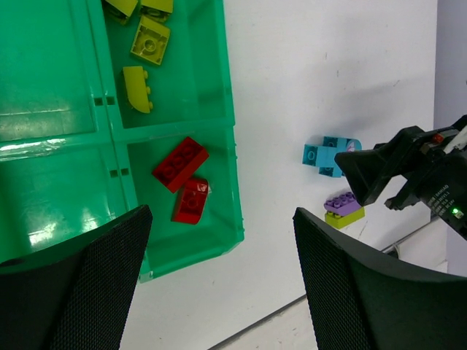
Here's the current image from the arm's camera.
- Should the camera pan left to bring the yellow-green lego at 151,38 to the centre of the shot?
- Yes
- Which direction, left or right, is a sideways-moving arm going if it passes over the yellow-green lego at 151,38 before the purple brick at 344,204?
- Right
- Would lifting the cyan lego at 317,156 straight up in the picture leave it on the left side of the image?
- No
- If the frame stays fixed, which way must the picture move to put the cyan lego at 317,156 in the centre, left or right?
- Left
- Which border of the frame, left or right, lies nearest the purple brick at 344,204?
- Right
